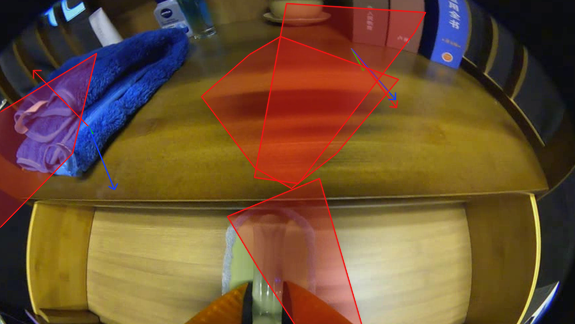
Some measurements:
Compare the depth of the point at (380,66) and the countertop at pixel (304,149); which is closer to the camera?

The countertop at pixel (304,149)

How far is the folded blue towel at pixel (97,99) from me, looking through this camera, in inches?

4.3 inches

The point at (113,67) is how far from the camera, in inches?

4.4 inches

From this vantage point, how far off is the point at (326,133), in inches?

4.5 inches

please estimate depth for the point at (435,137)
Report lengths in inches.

4.4 inches

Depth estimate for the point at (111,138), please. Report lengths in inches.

5.0 inches

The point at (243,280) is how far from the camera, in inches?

3.8 inches

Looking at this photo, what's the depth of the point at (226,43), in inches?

8.1 inches

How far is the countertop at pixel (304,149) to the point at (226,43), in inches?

7.5 inches

